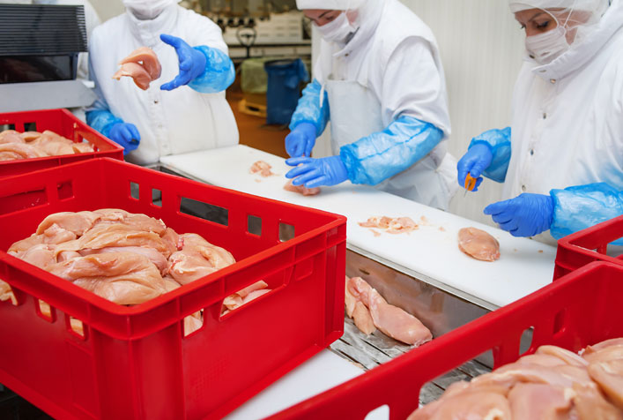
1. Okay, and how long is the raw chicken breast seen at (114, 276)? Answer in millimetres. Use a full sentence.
The physical length of the raw chicken breast seen at (114, 276) comes to roughly 196 mm.
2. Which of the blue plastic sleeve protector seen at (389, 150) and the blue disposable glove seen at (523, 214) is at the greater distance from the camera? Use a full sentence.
Comparing how far the blue plastic sleeve protector seen at (389, 150) and the blue disposable glove seen at (523, 214) are from the camera, the farther is the blue plastic sleeve protector.
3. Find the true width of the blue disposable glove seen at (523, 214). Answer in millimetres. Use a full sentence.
The width of the blue disposable glove seen at (523, 214) is 89 mm.
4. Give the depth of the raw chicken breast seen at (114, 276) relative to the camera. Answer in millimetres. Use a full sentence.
The camera is separated from the raw chicken breast seen at (114, 276) by 1384 mm.
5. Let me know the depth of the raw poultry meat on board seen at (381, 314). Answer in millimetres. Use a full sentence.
From where the picture was taken, the raw poultry meat on board seen at (381, 314) is about 1724 mm away.
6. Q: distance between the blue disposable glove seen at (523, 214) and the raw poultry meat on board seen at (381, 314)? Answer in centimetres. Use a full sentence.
In the real scene, the blue disposable glove seen at (523, 214) and the raw poultry meat on board seen at (381, 314) are separated by 37.9 cm, point to point.
